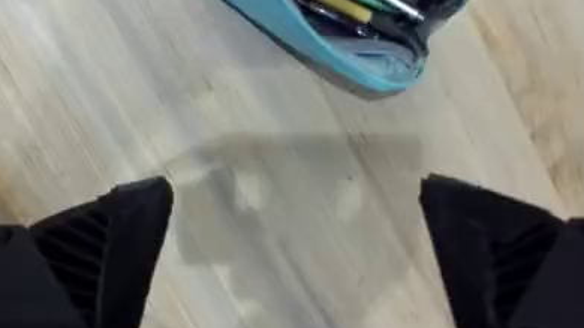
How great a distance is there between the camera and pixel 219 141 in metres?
0.436

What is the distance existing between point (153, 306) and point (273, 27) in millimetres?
242

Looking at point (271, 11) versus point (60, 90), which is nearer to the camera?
point (271, 11)

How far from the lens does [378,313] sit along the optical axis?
0.463m

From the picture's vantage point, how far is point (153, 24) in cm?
42.2

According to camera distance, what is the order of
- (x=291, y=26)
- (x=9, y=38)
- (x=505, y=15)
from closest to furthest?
(x=291, y=26), (x=9, y=38), (x=505, y=15)

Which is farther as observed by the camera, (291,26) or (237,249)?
(237,249)

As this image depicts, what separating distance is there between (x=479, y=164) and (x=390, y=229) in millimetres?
93

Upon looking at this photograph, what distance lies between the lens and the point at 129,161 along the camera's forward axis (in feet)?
1.418

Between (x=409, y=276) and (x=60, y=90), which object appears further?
(x=409, y=276)

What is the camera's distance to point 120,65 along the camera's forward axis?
0.424m

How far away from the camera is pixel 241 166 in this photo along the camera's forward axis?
44.0 centimetres

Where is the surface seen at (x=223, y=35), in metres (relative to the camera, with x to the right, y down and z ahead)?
(-0.053, -0.101, 0.427)

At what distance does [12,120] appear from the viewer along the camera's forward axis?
422 millimetres

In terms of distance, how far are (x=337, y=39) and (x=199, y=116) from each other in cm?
12.3

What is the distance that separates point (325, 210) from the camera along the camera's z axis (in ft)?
1.475

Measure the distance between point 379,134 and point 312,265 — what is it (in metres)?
0.122

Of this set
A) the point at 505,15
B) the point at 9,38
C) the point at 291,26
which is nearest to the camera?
the point at 291,26

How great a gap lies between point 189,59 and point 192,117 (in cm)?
4.6

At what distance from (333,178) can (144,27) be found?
190 millimetres

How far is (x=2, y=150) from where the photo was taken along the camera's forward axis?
0.424 meters

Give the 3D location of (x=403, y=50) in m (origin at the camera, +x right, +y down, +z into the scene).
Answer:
(0.082, -0.083, 0.399)

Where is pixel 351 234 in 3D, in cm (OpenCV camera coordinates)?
(4.9, 5.8, 45.4)
